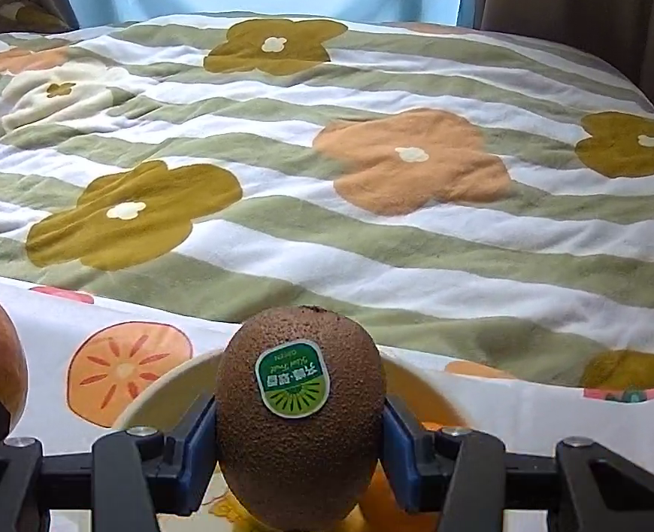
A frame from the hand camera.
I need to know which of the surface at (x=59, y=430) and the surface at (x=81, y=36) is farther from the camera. the surface at (x=81, y=36)
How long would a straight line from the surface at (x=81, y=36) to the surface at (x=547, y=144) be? 107.6 cm
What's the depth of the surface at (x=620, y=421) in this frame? 29.7 cm
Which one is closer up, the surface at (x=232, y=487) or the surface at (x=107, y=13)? the surface at (x=232, y=487)
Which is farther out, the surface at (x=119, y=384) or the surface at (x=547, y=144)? the surface at (x=547, y=144)
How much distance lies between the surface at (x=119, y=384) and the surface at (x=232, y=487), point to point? 22.5 cm
